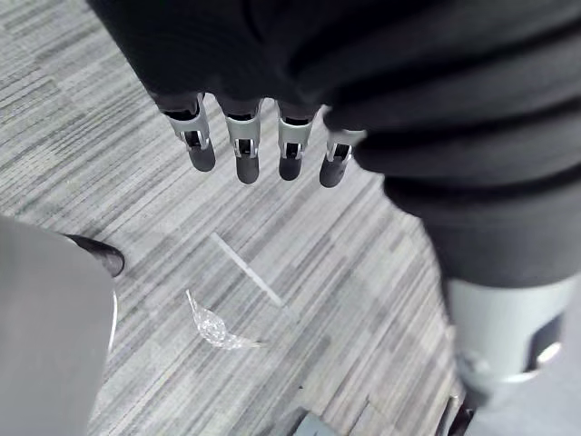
Query: I'm trying to figure out if the spot at pixel 487,332 or the spot at pixel 153,63 is closer to the camera. Which?
Result: The spot at pixel 153,63.
Query: The spot at pixel 474,281 is how far from the camera, in centimeters?
Result: 13.8 cm.
Query: how far away is the spot at pixel 336,341 from the camera in this shot
Report lengths in centimeters.
Result: 73.8 cm.
Query: Tell me the distance from the camera to the spot at pixel 528,275. Report lengths in centimeters.
Result: 12.3 cm.
Query: Tell me the distance from the camera to the spot at pixel 370,364. Report lengths in centimeters.
Result: 78.7 cm.
